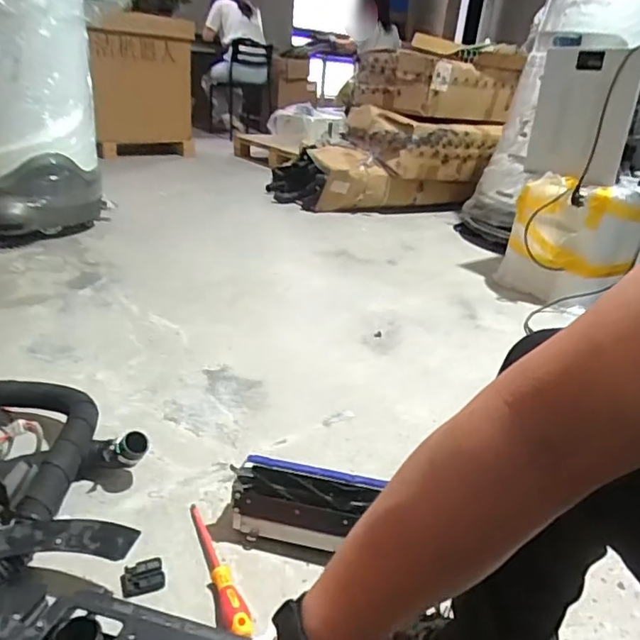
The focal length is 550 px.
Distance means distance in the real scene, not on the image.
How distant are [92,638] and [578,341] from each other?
0.61m

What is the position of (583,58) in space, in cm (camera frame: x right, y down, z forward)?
(80.9, -80.2, 169.2)

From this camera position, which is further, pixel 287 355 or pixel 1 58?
pixel 1 58

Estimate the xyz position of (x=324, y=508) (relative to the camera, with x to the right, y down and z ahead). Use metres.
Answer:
(0.007, 0.284, 0.831)

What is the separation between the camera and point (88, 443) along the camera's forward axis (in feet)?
2.98

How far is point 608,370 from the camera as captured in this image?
256mm

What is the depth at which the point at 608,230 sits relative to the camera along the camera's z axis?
1744mm

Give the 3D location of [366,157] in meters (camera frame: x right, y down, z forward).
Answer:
(0.229, -0.801, 2.713)

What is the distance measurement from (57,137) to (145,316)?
0.87m

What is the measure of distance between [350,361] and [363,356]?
51 mm

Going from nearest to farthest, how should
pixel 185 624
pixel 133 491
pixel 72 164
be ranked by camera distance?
pixel 185 624
pixel 133 491
pixel 72 164

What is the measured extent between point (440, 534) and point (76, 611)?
19.92 inches

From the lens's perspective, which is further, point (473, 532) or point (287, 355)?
point (287, 355)

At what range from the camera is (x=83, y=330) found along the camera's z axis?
141.8 centimetres

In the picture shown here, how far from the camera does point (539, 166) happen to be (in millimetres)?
1829

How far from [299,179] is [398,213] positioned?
20.86 inches

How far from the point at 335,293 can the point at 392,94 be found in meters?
1.33

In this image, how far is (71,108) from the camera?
1962 millimetres

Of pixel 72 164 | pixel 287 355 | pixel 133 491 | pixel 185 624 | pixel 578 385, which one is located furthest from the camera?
pixel 72 164

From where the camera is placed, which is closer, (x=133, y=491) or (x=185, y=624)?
(x=185, y=624)

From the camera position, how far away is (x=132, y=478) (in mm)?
952

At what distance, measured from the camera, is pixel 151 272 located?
185.3 centimetres

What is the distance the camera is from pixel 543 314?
5.773 feet
